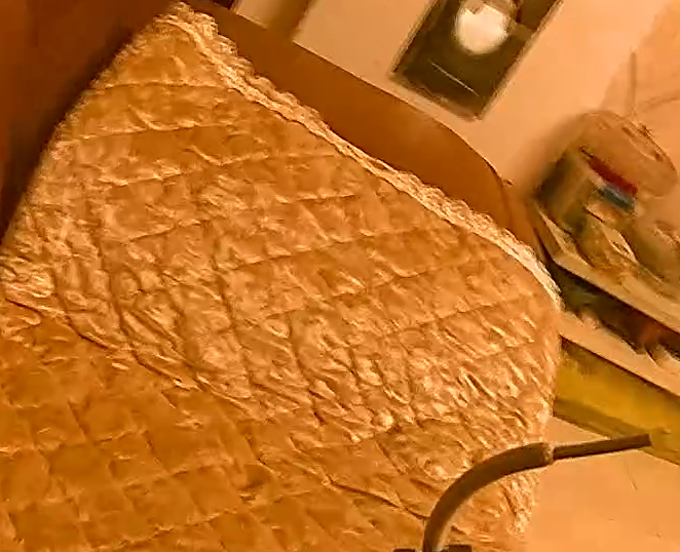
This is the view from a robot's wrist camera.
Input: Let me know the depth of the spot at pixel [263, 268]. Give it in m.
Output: Roughly 0.613 meters from the viewpoint.
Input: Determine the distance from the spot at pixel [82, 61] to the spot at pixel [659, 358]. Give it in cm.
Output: About 156.5 centimeters.
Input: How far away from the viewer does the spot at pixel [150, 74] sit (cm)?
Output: Close to 60.7 centimeters.
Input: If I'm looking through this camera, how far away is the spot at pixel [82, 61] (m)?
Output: About 0.613 meters.
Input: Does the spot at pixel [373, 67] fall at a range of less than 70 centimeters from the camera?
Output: Nope
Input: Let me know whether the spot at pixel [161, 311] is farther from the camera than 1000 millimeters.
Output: Nope
